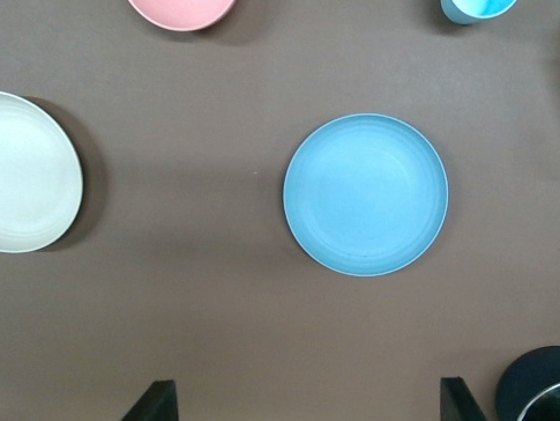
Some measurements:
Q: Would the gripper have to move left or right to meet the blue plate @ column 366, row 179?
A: right
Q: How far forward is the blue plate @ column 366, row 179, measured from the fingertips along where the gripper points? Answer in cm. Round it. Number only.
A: 40
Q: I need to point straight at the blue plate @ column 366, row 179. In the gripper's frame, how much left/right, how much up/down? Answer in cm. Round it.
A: 5 to the right, 7 up
